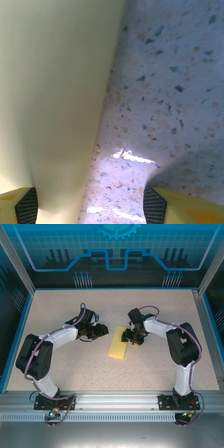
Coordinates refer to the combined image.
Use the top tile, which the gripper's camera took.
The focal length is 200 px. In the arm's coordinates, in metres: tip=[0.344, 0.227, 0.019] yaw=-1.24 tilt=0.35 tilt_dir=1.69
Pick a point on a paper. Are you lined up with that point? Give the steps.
Paper: at (21, 91)
Going straight down, the gripper lands at: (97, 183)
Offset right in the image ~ -0.035 m
Offset up in the image ~ 0.046 m
Image right, in the arm's axes = (cos(yaw), sin(yaw)) = (cos(-1.24), sin(-1.24)) = (0.325, -0.946)
Image up, in the arm's axes = (-sin(yaw), cos(yaw)) = (0.946, 0.325)
Move = offset right * image right + offset up * image up = -0.035 * (0.325, -0.946) + 0.046 * (0.946, 0.325) = (0.032, 0.048) m
Target = tip + move = (0.344, 0.227) + (0.032, 0.048) = (0.376, 0.275) m
Length of the move = sqrt(0.032**2 + 0.048**2) = 0.058 m
Lined up (within 0.02 m)? 0.058 >= 0.02, so no
